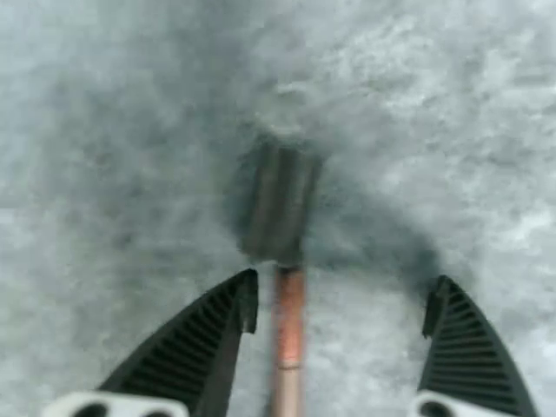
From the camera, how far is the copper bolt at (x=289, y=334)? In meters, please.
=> 0.123 m.
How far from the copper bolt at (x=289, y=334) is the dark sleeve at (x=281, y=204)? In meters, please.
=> 0.041 m.
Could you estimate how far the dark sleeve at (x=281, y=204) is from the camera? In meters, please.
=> 0.120 m.
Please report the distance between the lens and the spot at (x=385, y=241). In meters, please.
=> 0.120 m.
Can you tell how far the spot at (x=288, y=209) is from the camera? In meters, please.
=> 0.120 m.
